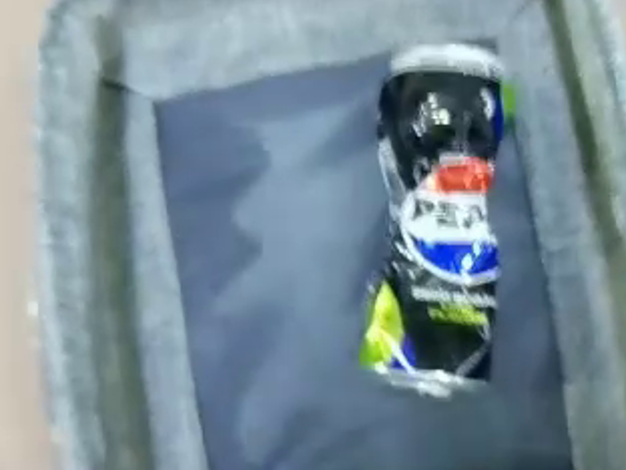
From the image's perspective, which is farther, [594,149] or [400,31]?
[400,31]

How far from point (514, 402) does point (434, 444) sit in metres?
0.039

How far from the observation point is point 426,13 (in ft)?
1.045

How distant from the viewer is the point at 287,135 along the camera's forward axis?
32.7 centimetres

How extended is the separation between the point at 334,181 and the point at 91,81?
11.4 cm

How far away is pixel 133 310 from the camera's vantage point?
31.3 cm

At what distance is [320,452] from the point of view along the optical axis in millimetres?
305

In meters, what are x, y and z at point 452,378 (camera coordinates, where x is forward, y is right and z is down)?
(0.254, 0.050, 0.051)

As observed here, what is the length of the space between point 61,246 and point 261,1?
0.456 feet

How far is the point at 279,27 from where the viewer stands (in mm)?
324

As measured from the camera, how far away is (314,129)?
326 mm

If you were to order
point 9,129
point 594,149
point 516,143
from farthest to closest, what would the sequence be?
1. point 9,129
2. point 516,143
3. point 594,149

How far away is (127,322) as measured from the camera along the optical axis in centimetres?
30.8

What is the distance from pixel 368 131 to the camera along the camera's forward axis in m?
0.323

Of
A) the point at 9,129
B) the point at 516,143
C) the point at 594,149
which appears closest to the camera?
the point at 594,149

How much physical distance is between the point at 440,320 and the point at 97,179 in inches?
5.97

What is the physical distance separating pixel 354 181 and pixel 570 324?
0.113m

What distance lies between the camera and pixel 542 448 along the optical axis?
0.291 metres

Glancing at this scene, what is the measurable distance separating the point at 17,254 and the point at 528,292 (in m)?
0.247

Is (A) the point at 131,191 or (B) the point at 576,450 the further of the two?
(A) the point at 131,191

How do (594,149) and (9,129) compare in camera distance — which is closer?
(594,149)

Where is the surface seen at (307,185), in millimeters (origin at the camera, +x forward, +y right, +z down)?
(322, -2, -22)

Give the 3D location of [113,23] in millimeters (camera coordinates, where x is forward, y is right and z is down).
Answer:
(305, -88, -94)
